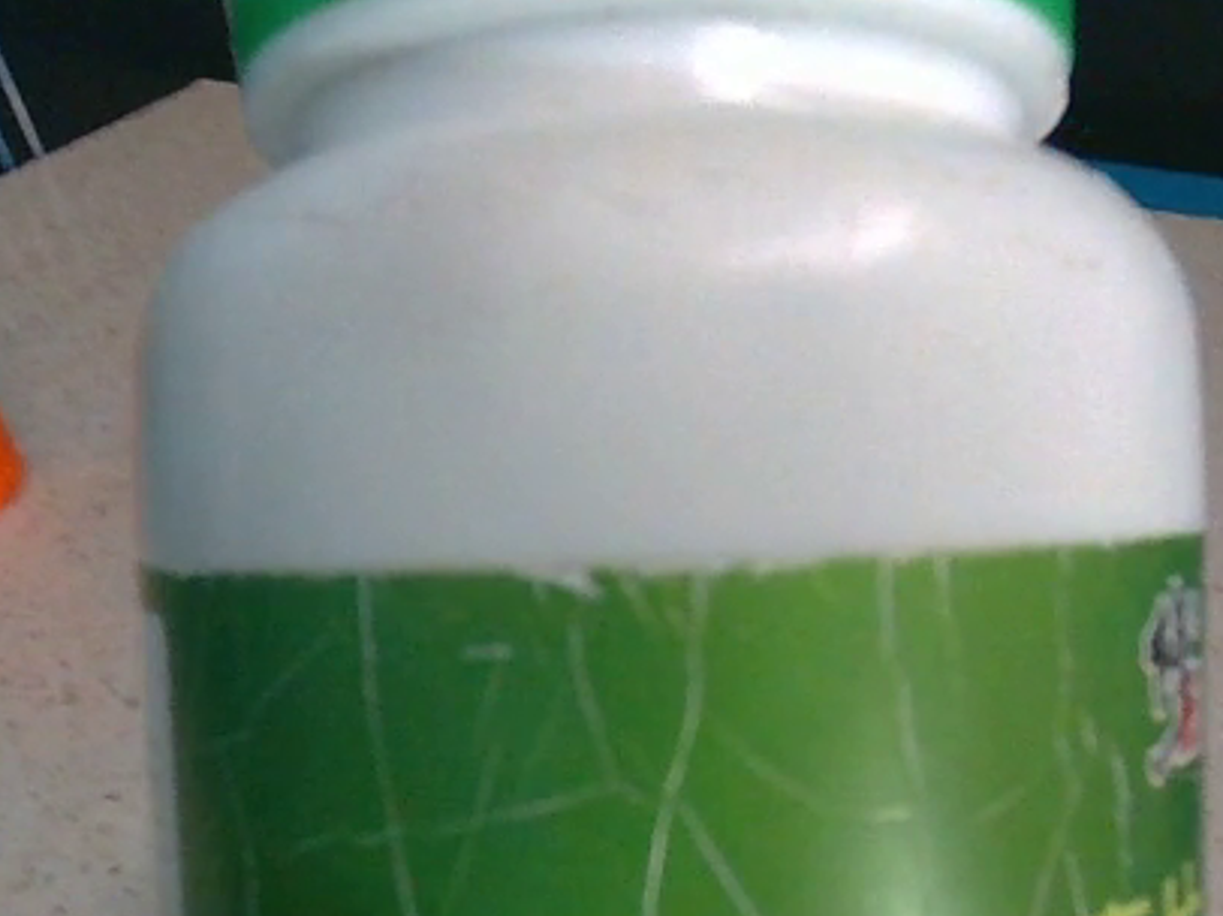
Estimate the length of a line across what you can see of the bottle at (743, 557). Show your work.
Physical span ~ 4.7 cm
Edge pixels: (146, 557), (1200, 557)
Span in the image = 1200 - 146 = 1054 px
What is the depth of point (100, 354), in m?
0.45
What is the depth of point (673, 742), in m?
0.04
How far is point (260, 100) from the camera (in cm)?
5.4
